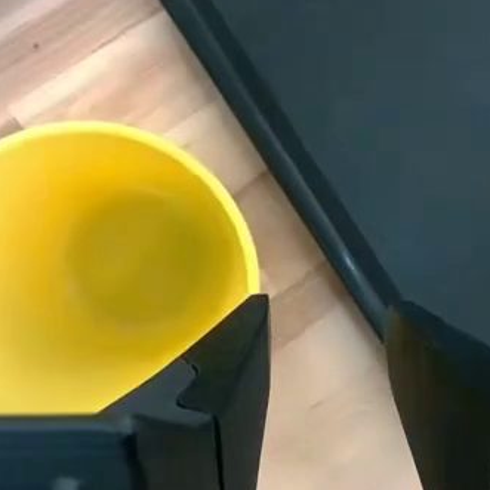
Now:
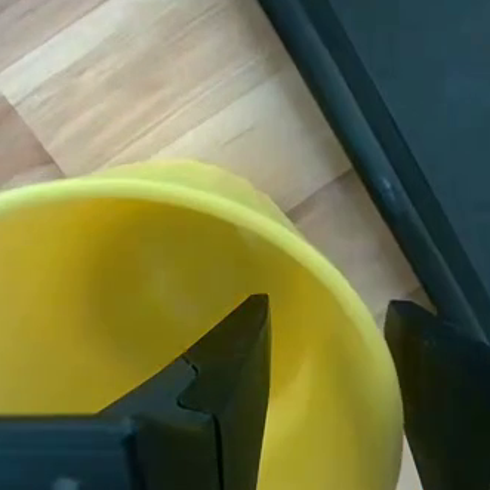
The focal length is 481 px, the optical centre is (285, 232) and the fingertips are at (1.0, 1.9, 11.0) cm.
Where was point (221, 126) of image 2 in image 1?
[172, 140]
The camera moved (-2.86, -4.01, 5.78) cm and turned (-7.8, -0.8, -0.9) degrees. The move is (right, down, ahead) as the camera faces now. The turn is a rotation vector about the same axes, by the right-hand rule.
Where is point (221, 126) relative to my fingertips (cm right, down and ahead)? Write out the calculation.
In image 1: (172, 140)
Lens distortion: small
With the camera's turn undone = (172, 140) rotated by (7.8, 0.8, 0.9) degrees = (177, 68)
Disparity in y = 68 - 126 = -58 px
Pixels from centre = 68 - 232 = -164 px
Depth = (focal length × move down - pixels from centre × move ahead) / disparity = (481 × (-4.01) - (-164) × 5.78) / (-58) = (-1928.81 - (-947.92)) / (-58) = -980.89 / (-58) = 16.9 cm
Right of the camera = (x - centre x) × depth / focal length = (221 - 285) × 16.9 / 481 = -2.2 cm
Down from the camera = (y - centre y) × depth / focal length = (126 - 232) × 16.9 / 481 = -3.7 cm
From the fingertips = (right, down, depth) - fingertips = (-2.2, -3.7, 16.9) - (1.0, 1.9, 11.0) = (-3.2, -5.6, 5.9) cm
Between the fingers? no
